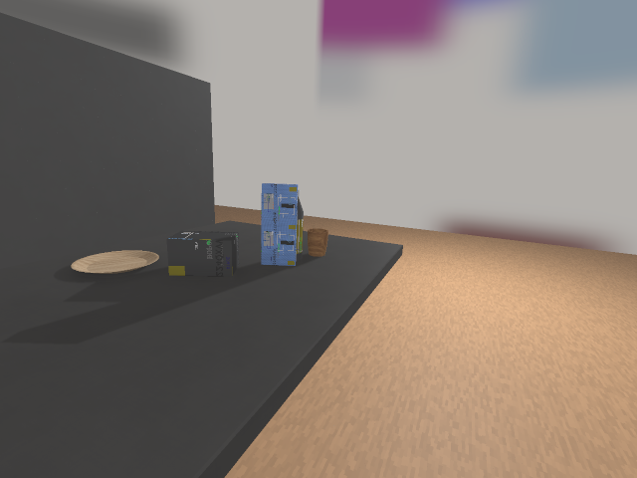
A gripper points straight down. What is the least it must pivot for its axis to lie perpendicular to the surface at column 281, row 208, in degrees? 90 deg.
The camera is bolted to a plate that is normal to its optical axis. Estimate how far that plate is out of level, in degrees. 77 deg.
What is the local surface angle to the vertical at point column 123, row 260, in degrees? 88 deg.
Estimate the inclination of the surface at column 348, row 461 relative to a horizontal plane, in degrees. 0 deg.
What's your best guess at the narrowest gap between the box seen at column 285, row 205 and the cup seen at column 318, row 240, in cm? 6 cm.
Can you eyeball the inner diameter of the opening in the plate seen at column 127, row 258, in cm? 13 cm.
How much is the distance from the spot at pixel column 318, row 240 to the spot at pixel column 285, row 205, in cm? 13 cm.
